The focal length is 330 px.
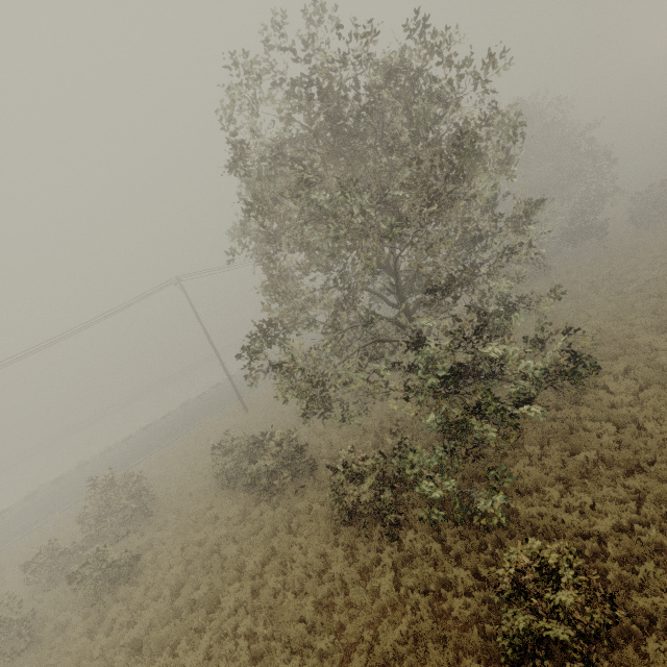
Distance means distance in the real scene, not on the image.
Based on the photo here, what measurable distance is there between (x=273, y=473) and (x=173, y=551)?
16.9ft

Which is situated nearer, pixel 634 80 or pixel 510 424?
pixel 510 424

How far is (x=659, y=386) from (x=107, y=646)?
20990mm

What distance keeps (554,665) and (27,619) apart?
18.3 m

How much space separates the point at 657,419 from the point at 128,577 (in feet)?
68.1

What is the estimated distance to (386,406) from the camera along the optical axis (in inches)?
737

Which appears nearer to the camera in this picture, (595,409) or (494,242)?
(494,242)

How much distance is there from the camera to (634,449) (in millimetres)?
9656

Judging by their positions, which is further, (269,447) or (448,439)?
(269,447)

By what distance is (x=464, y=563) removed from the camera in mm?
9188

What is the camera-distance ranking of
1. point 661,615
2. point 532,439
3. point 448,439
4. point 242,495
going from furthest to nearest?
point 242,495, point 532,439, point 448,439, point 661,615

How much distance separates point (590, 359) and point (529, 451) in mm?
3686

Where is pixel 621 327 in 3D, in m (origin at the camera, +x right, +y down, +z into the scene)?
(14.20, -0.28, 16.44)

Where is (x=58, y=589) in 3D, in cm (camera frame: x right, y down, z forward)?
(-1259, 1173, 1529)

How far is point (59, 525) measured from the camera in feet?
74.1

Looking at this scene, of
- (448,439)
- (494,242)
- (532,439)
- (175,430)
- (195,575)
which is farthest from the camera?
(175,430)

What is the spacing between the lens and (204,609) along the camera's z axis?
36.5 feet

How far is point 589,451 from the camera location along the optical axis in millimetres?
10664

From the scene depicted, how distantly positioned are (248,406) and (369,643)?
22.0 m

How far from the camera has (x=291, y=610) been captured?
9.51 m

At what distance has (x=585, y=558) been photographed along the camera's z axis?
8242mm
